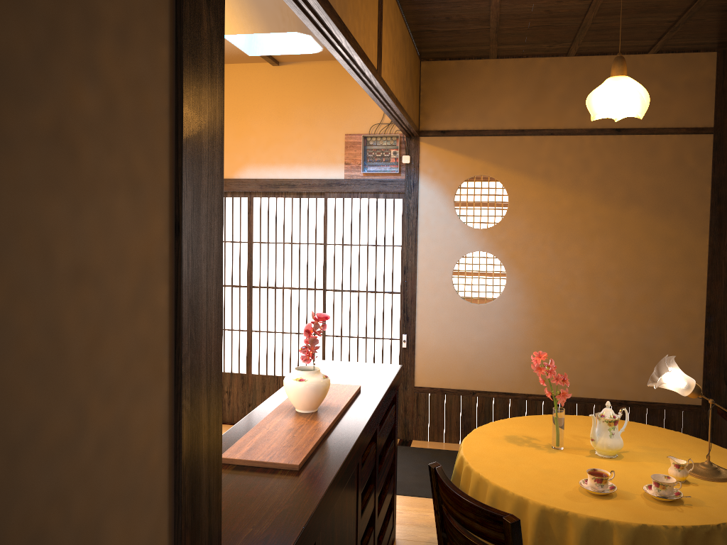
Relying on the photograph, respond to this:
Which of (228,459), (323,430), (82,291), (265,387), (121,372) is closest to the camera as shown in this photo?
(82,291)

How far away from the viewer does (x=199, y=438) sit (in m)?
1.22

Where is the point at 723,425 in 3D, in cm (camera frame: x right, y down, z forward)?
(259, 123, 452)

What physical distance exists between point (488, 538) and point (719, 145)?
3.91 metres

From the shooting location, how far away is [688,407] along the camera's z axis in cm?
469

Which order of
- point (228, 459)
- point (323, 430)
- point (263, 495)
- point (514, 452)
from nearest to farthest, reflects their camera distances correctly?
point (263, 495) → point (228, 459) → point (323, 430) → point (514, 452)

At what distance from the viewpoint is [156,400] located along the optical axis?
1.09 meters

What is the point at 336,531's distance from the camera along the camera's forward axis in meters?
2.05

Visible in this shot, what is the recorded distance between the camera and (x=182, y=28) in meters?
1.12

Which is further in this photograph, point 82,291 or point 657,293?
point 657,293

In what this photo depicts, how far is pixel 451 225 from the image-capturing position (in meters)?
4.97

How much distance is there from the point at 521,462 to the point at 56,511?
2.34 meters

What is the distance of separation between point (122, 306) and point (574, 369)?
442 centimetres

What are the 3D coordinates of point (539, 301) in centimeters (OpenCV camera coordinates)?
(137, 36, 487)

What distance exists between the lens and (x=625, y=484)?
259cm

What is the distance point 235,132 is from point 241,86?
379 mm

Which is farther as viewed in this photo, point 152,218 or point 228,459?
point 228,459

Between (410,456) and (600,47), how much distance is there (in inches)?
130

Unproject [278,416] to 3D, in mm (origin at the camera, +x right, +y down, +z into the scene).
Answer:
(-331, 632, 2454)

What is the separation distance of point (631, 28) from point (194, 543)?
161 inches

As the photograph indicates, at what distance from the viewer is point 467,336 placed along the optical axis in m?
4.99

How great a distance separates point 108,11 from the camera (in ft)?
3.03

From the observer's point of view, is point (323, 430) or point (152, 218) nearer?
point (152, 218)
